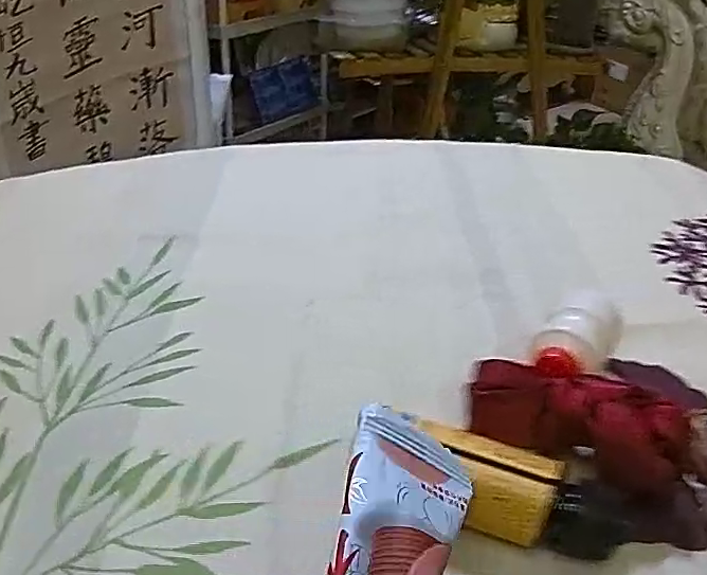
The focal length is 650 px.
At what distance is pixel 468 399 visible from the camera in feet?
0.603

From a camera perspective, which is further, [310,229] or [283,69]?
[283,69]

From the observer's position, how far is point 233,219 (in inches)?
12.07

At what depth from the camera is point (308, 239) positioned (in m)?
0.289

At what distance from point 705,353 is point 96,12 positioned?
0.880m

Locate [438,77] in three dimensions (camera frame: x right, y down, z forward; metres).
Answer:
(0.145, -0.382, 1.122)

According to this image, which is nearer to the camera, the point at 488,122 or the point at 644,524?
the point at 644,524

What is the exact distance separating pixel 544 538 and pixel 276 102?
52.19 inches

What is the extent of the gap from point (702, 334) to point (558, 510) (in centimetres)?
13.0

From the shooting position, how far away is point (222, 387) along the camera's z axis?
0.686ft

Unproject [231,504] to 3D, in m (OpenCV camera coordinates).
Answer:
(-0.034, 0.058, 0.169)

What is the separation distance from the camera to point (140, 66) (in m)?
0.902

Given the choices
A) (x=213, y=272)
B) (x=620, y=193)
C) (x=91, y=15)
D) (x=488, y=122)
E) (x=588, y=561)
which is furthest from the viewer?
(x=488, y=122)

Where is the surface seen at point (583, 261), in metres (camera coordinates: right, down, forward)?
(0.101, -0.015, 0.277)

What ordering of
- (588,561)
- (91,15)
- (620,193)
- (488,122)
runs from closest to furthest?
1. (588,561)
2. (620,193)
3. (91,15)
4. (488,122)

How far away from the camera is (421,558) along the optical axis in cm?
11.0

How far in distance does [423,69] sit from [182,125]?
42.8cm

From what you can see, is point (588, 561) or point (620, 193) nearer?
point (588, 561)

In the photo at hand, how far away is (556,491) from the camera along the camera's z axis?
148mm

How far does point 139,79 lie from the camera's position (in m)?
0.913

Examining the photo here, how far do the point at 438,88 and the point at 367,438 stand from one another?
1.090m

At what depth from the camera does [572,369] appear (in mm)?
191

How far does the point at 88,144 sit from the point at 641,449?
3.004 ft
